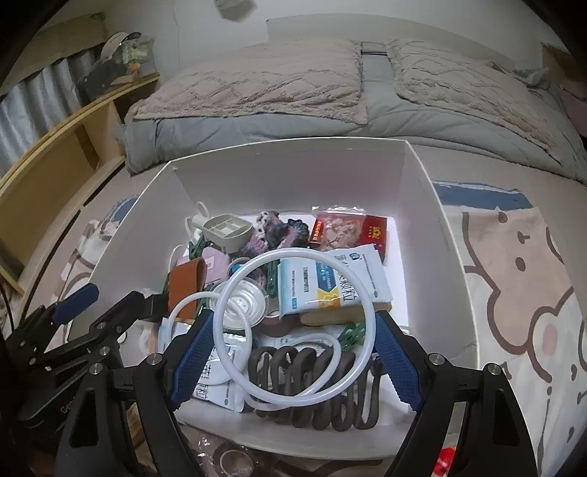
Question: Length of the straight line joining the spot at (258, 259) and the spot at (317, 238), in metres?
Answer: 0.143 m.

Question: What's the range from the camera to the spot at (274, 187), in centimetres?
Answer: 28.0 cm.

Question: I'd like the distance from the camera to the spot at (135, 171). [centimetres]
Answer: 55.5 cm.

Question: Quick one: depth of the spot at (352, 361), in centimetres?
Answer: 13.9 cm.

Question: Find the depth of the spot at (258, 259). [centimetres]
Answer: 12.2 cm.

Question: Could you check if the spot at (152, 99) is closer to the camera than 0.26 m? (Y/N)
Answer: N.

